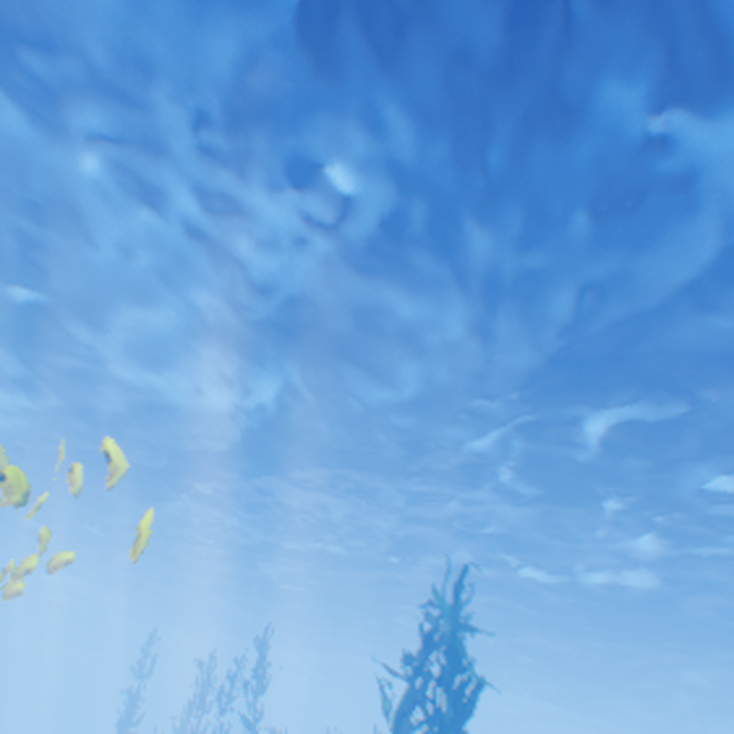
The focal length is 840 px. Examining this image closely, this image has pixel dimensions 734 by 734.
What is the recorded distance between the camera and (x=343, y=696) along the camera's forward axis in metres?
66.3

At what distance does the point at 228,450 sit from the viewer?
80.7 ft

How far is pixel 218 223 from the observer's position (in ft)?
49.7

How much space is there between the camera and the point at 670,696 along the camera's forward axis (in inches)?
1483

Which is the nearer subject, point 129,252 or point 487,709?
point 129,252

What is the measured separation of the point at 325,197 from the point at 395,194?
3.86 ft

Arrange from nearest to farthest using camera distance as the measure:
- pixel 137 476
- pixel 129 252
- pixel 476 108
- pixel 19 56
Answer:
1. pixel 476 108
2. pixel 19 56
3. pixel 129 252
4. pixel 137 476

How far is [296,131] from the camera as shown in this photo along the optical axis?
42.3ft

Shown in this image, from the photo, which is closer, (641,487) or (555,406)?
(555,406)

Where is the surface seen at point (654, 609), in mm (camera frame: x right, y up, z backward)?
(9139, -8052, -27919)

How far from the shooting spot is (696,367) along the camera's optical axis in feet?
52.0

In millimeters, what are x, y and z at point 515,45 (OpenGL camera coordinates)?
(1663, 3735, -10968)

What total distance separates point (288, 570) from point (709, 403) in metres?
22.4

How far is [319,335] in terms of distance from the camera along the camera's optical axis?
698 inches

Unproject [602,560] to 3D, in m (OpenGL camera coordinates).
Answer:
(6.71, -5.81, -25.14)

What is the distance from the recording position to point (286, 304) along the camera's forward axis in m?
17.0

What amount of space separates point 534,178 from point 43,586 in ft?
179

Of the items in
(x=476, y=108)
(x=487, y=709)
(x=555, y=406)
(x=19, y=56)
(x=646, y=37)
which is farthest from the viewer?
(x=487, y=709)

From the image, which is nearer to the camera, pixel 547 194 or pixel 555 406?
pixel 547 194

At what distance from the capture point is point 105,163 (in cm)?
1438

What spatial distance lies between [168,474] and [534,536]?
12087mm

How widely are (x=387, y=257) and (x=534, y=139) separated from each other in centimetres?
358

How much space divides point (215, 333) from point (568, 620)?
64.2ft
